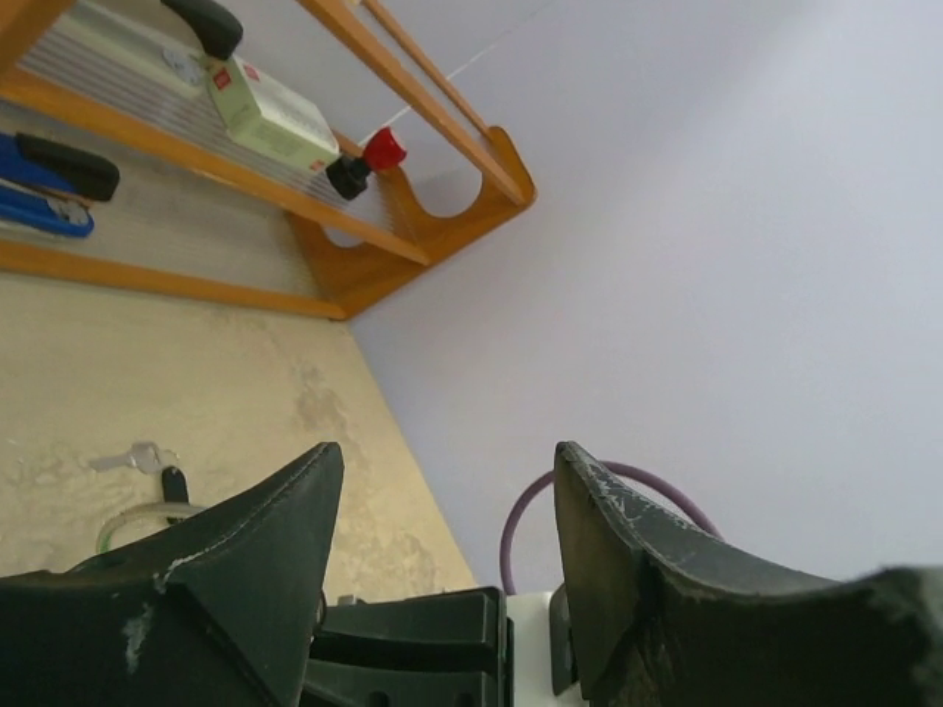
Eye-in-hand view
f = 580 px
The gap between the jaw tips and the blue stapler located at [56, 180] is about 41 centimetres.
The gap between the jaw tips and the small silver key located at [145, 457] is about 36 centimetres.
